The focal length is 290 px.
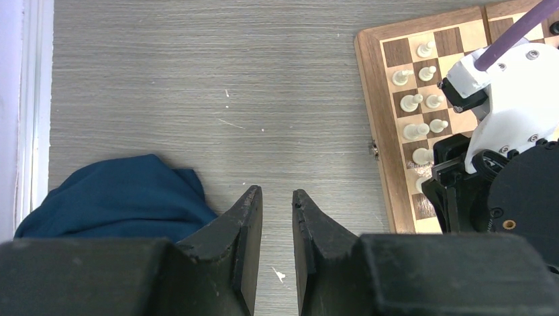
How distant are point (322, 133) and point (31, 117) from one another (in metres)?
0.407

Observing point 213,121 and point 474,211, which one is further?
point 213,121

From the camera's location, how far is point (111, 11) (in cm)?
39.0

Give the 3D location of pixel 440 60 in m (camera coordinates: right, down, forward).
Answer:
(0.190, -0.115, 0.339)

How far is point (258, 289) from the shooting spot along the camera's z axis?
1.227 ft

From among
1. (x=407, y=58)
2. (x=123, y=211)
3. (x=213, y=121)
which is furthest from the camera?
(x=213, y=121)

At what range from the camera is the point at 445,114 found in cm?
33.8

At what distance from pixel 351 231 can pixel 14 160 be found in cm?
49.3

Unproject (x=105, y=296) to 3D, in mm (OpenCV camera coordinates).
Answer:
(-18, 14, 30)

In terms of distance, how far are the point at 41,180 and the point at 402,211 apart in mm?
479

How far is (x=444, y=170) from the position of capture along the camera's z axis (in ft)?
0.646

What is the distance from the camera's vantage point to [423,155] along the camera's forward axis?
13.21 inches

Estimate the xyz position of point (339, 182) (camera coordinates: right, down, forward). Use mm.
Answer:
(77, 31, 370)

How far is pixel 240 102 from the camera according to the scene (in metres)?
0.379

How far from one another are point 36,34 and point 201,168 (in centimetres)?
30.3

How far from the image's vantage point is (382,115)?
0.343 m

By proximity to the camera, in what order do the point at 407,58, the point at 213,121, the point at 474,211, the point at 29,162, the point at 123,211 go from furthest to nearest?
the point at 29,162 → the point at 213,121 → the point at 407,58 → the point at 123,211 → the point at 474,211

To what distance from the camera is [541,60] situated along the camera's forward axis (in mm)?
164

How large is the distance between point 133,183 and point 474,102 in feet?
1.078

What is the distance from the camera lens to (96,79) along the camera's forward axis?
0.390 meters

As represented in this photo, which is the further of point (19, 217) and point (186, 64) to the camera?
point (19, 217)

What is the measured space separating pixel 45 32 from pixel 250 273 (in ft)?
1.584

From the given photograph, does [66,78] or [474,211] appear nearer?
[474,211]
